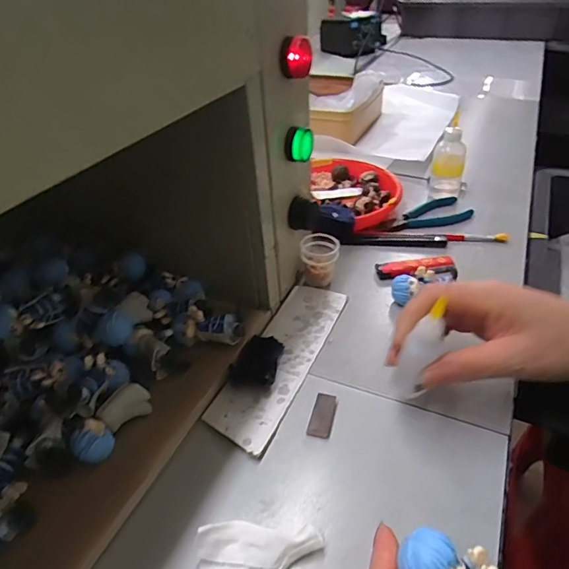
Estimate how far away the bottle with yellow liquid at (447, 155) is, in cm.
57.1
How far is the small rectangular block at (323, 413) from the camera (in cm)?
33.5
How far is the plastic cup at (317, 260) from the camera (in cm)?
45.5
